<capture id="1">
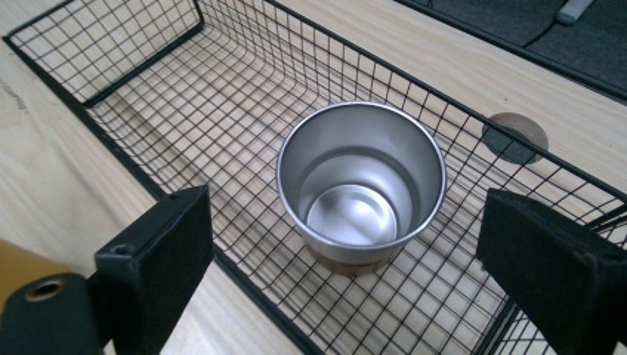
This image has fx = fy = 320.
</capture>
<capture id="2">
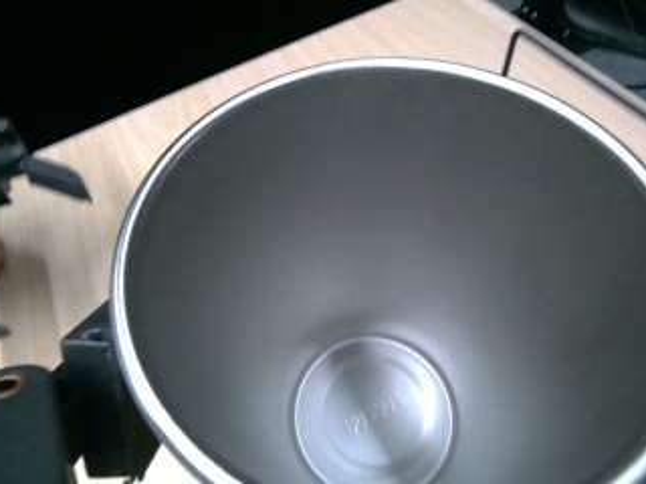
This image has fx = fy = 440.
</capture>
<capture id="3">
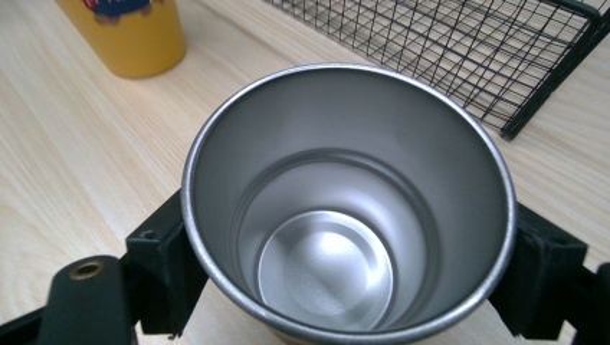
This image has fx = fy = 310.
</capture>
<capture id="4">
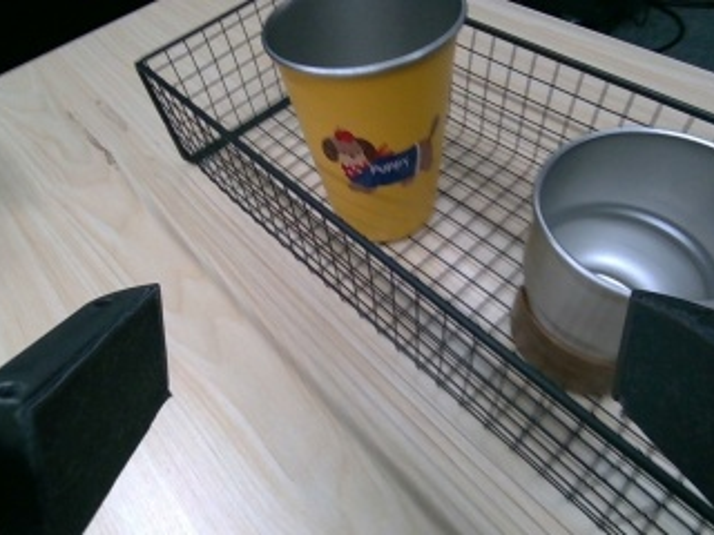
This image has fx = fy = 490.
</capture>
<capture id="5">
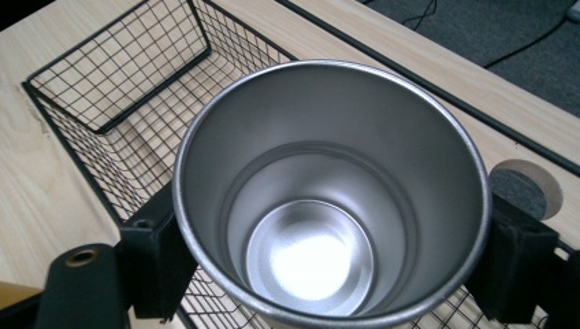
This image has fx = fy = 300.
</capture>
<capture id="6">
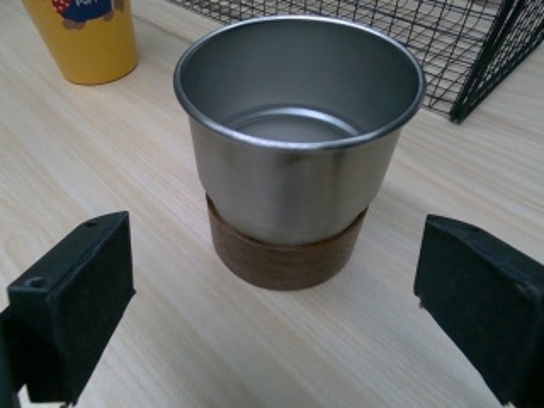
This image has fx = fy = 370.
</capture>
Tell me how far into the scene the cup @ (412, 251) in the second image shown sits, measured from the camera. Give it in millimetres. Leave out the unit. 106
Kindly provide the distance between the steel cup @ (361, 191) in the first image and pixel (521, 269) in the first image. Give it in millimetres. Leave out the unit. 126
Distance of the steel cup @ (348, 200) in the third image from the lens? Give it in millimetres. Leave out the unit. 121
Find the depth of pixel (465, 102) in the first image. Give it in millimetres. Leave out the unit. 271
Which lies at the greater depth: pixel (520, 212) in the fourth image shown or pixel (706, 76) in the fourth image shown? pixel (706, 76) in the fourth image shown
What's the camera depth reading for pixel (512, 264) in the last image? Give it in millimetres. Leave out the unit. 72
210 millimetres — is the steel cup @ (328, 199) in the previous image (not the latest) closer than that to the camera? Yes
